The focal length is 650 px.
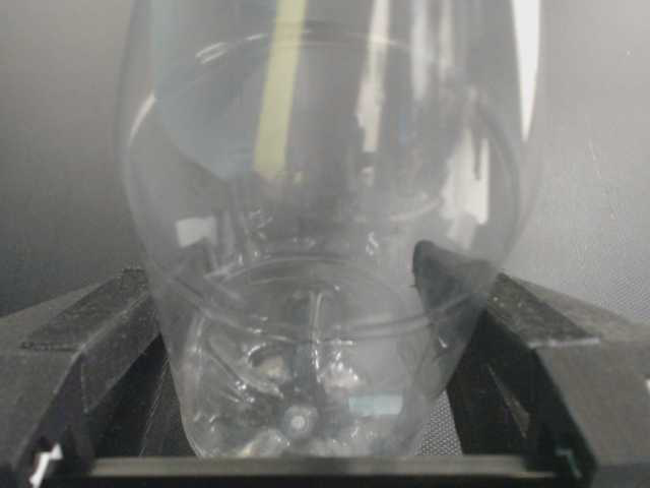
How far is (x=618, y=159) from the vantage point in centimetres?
25.2

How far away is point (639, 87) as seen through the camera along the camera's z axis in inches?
10.94

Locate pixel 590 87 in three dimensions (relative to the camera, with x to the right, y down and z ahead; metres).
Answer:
(0.119, -0.065, 0.276)

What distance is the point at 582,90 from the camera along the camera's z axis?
0.28m

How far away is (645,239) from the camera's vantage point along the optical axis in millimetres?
230

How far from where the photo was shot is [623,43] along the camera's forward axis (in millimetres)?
295

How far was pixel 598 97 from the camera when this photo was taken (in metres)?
0.27

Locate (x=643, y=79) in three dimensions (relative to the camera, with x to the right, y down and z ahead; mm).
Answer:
(144, -70, 281)

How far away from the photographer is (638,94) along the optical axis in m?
0.28

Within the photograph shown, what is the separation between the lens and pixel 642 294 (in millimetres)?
217

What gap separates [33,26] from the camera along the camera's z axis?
0.26m

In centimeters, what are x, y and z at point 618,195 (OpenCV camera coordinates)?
(11.4, -1.7, 24.1)
